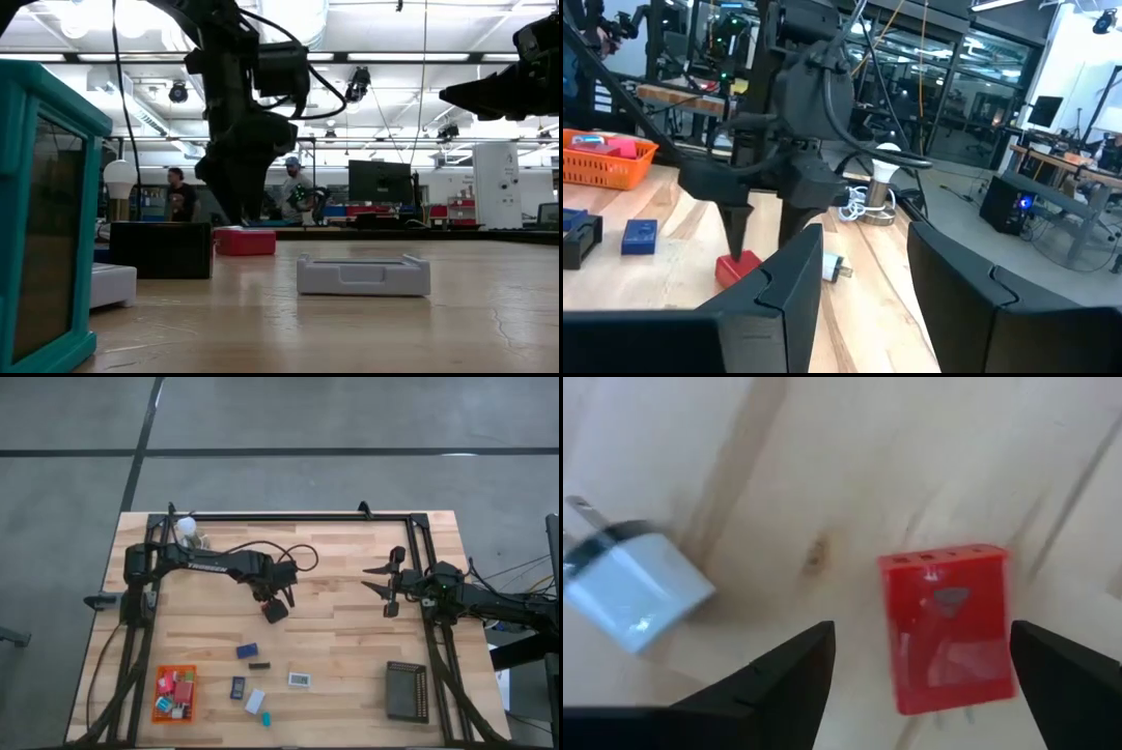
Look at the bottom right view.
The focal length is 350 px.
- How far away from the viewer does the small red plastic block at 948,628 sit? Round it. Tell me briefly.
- Approximately 11 cm.
